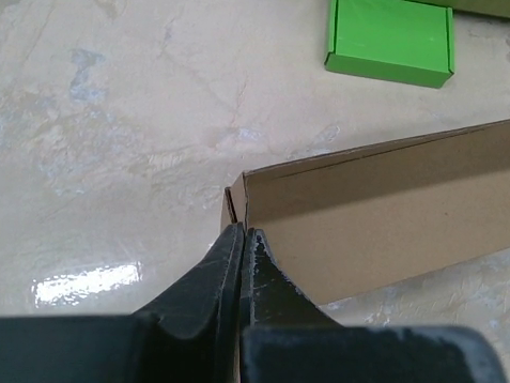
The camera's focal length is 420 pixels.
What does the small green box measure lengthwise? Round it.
5 inches
